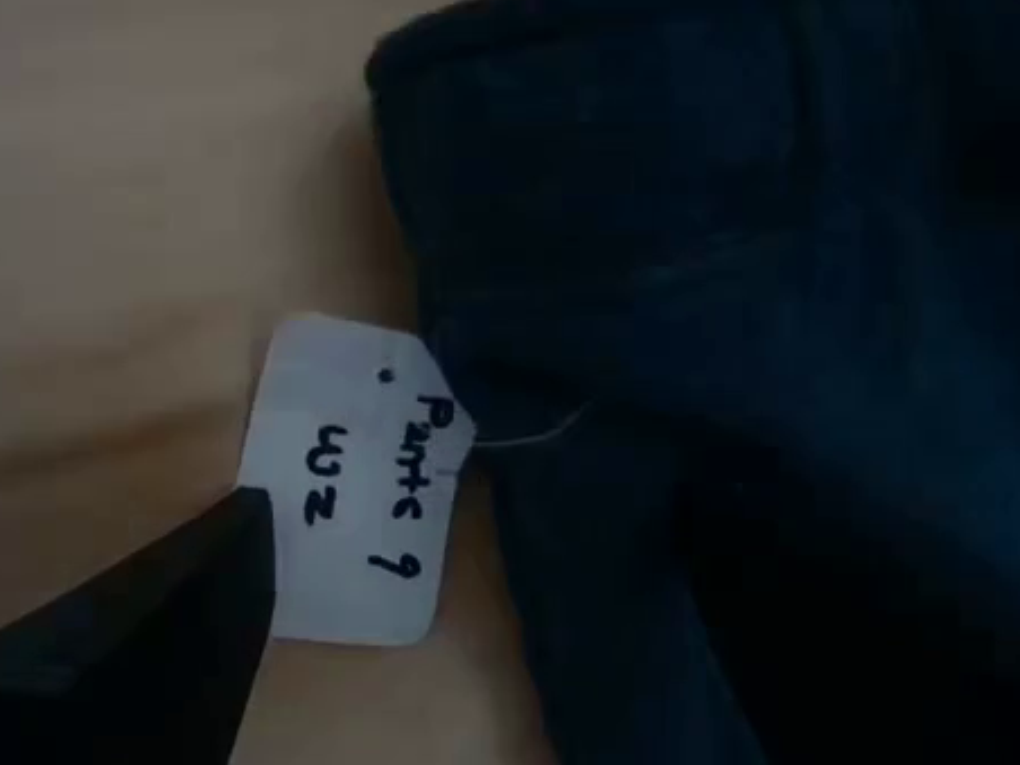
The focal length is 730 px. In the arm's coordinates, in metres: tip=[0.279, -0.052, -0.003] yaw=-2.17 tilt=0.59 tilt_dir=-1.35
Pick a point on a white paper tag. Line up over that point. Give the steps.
White paper tag: at (364, 508)
Where the gripper would land: (491, 518)
Offset right in the picture: about -0.018 m
Offset up in the picture: about 0.001 m
Picture right, in the arm's axes = (cos(yaw), sin(yaw)) = (cos(-2.17), sin(-2.17)) = (-0.564, -0.826)
Picture up, in the arm's axes = (-sin(yaw), cos(yaw)) = (0.826, -0.564)
Move = offset right * picture right + offset up * picture up = -0.018 * (-0.564, -0.826) + 0.001 * (0.826, -0.564) = (0.011, 0.014) m
New position = tip + move = (0.279, -0.052) + (0.011, 0.014) = (0.290, -0.038) m
Distance to move = sqrt(0.011^2 + 0.014^2) = 0.018 m
Lined up before moving (within 0.02 m)? 0.018 < 0.02, so yes
